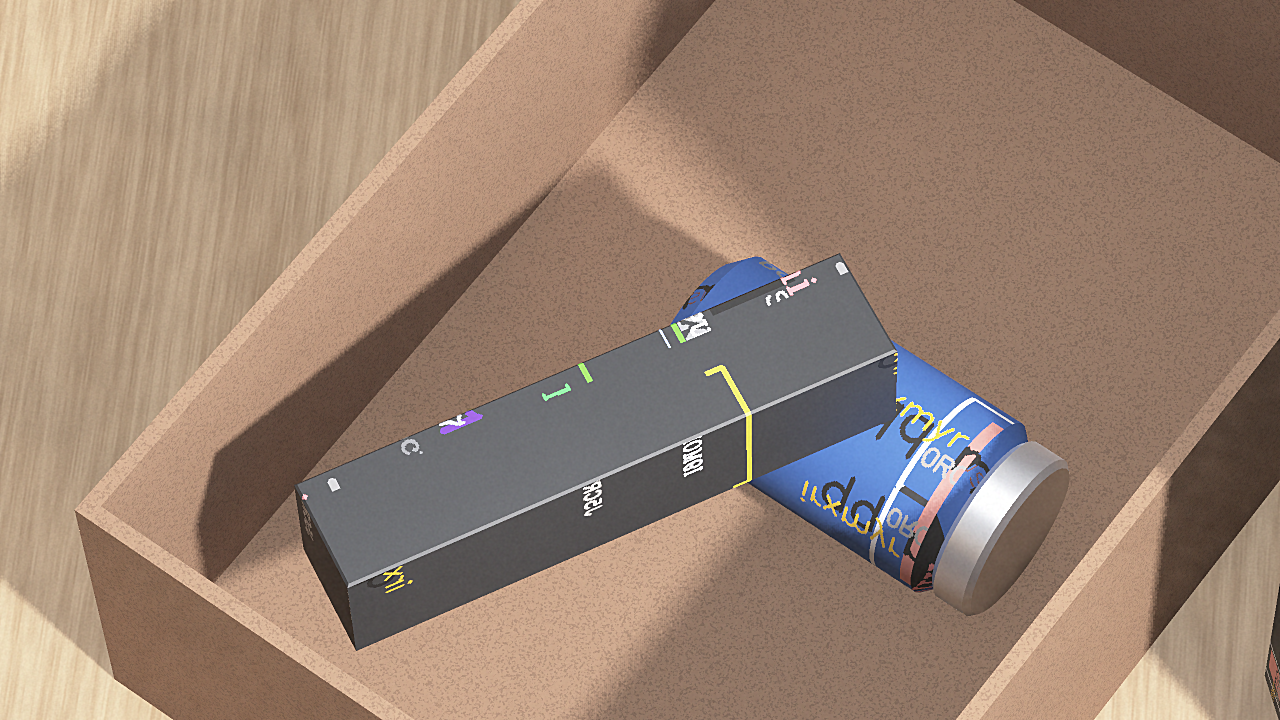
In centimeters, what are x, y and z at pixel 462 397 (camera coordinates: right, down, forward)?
(-5.8, 1.2, 194.9)

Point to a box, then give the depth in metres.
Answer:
[597, 451], 1.818 metres

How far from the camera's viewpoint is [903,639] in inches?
74.95

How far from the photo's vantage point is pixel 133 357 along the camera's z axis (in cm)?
196.2

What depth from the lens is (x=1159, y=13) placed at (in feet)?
6.42

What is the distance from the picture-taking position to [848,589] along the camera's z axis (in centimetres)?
191.3

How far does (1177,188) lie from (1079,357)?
2.83 inches

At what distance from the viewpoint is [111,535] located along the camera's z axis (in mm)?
1797

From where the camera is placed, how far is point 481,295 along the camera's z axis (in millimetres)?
1966

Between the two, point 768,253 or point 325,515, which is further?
point 768,253

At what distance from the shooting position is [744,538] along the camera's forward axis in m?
1.92

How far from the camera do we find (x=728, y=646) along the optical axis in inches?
74.96

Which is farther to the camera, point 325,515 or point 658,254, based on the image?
point 658,254

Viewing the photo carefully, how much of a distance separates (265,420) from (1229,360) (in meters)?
0.32

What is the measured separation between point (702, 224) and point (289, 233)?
0.450 ft

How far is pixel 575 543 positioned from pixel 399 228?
0.399 ft

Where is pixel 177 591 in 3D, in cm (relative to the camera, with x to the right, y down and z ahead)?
(-13.9, 7.0, 179.7)
